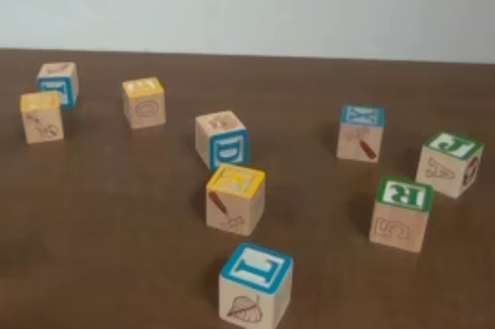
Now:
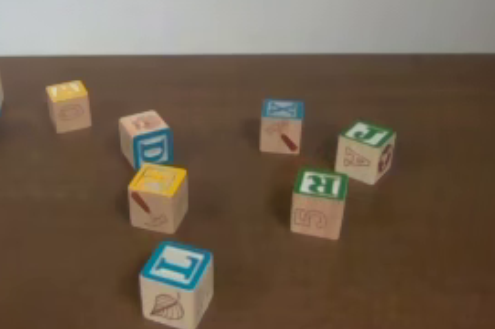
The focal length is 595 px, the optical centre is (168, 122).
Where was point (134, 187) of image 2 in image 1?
[212, 187]
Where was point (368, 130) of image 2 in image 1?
[453, 142]
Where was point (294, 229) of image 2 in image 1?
[374, 239]
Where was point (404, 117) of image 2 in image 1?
[490, 130]
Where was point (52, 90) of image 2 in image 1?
[128, 86]
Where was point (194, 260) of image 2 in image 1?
[274, 264]
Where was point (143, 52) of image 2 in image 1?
[216, 51]
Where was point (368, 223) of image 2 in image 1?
[451, 238]
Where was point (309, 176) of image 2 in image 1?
[392, 185]
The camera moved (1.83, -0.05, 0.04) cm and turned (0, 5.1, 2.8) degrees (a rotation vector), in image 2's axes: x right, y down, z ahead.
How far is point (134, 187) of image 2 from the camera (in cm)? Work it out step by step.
Same point in image 1: (212, 187)
Lens distortion: small
Without the rotation = (212, 187) rotated by (0, -5.1, -2.8) degrees = (162, 186)
Shift in x = 162 - 134 = 28 px
Pixels from centre = 162 - 168 = -6 px
Depth = (focal length · move right - pixels from centre · move ahead) / shift = (595 · 1.83 - (-6) · 0.04) / 28 = (1088.85 - (-0.24)) / 28 = 1089.09 / 28 = 38.9 cm
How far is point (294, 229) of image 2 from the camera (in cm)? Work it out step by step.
Same point in image 1: (374, 239)
Lens distortion: small
Without the rotation = (374, 239) rotated by (0, -5.1, -2.8) degrees = (322, 227)
Shift in x = 322 - 294 = 28 px
Pixels from centre = 322 - 168 = 154 px
Depth = (focal length · move right - pixels from centre · move ahead) / shift = (595 · 1.83 - 154 · 0.04) / 28 = (1088.85 - 6.16) / 28 = 1082.69 / 28 = 38.7 cm
